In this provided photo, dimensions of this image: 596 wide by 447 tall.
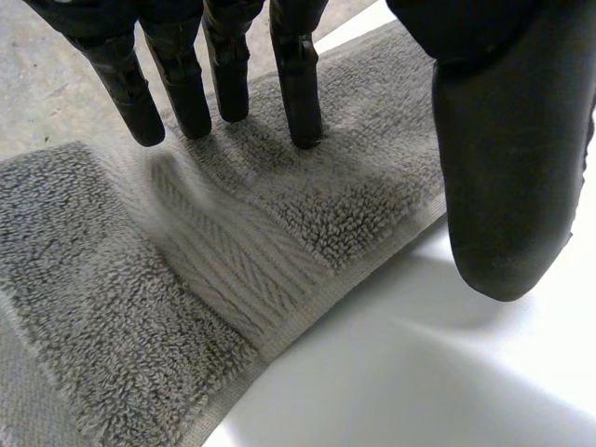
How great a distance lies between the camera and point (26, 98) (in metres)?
0.49

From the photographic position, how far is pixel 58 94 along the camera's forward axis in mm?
511

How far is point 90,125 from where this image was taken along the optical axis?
0.54 m

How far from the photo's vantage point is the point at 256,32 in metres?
0.65

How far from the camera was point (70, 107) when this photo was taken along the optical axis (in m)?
0.52
